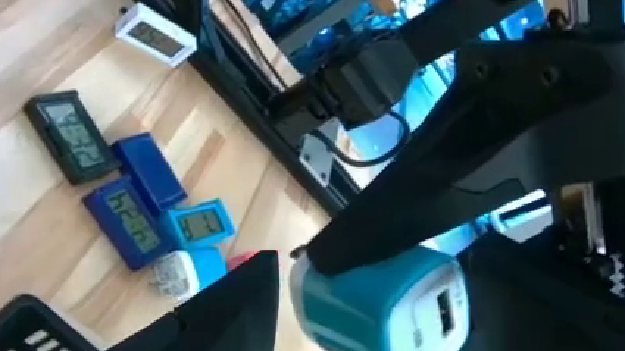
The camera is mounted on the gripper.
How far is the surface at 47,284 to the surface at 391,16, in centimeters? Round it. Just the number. 138
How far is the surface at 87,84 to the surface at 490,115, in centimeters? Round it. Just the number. 34
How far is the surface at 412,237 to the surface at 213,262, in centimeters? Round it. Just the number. 27
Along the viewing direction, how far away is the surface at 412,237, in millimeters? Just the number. 111
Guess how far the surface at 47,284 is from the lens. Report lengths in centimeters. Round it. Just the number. 29
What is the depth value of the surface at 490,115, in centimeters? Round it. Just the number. 13
